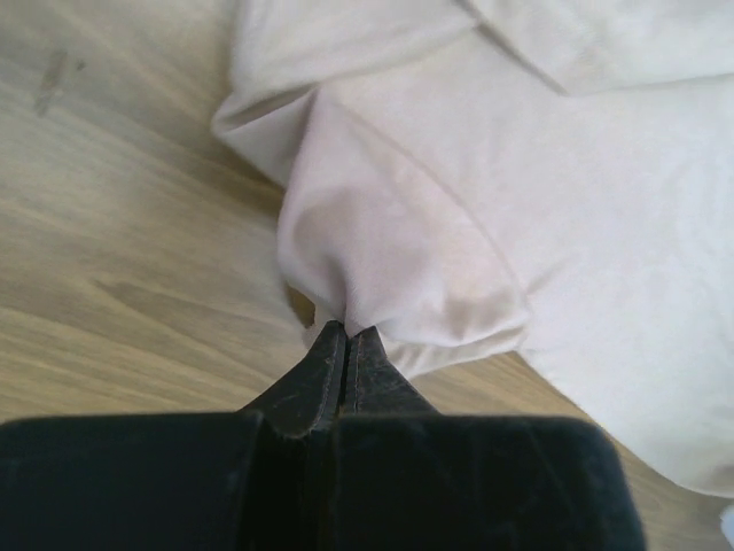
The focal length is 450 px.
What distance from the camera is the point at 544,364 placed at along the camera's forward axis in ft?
0.920

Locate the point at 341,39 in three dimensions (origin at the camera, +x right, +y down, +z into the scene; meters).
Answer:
(-0.011, -0.090, 0.166)

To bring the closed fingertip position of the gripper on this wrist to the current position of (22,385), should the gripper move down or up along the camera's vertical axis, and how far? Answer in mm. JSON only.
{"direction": "down", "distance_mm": 28}

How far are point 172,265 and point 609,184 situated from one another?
0.217 metres

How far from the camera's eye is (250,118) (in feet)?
0.555

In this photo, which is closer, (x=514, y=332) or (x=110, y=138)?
(x=110, y=138)

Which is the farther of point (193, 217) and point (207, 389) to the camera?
point (207, 389)

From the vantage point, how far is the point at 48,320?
180mm

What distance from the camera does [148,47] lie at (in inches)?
5.92

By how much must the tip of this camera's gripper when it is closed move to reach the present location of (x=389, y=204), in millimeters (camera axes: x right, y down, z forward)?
(14, -48, 36)

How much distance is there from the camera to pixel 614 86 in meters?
0.206

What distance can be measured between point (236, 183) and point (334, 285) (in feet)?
0.196

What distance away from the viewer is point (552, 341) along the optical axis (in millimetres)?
273

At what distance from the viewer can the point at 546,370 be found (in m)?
0.284

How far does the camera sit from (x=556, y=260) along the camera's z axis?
0.246 meters

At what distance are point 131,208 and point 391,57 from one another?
0.382 feet

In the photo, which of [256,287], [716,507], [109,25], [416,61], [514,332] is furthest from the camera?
[716,507]

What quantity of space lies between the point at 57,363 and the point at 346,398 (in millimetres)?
165

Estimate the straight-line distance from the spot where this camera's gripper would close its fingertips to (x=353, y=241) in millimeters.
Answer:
37

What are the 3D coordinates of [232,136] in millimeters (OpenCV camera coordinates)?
(-52, -55, 169)

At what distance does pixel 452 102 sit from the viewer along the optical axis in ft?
0.622

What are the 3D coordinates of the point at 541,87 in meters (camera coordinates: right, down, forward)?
(0.076, -0.086, 0.198)

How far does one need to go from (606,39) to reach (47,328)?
0.862 feet

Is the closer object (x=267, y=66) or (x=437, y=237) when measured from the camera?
(x=267, y=66)

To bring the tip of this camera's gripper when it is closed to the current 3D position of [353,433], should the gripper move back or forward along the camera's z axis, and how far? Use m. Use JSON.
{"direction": "back", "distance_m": 0.115}

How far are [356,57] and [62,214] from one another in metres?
0.125

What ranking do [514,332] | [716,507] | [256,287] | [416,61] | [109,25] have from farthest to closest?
[716,507]
[514,332]
[256,287]
[416,61]
[109,25]
